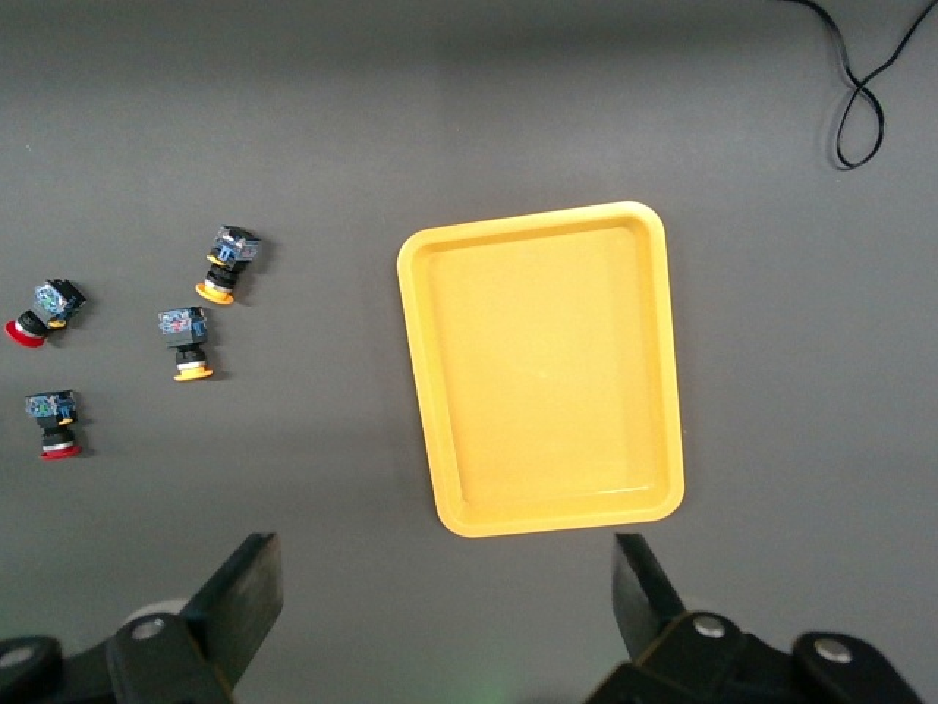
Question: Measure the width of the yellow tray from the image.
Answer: Around 265 millimeters.

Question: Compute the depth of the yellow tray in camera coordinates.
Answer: Around 598 millimeters.

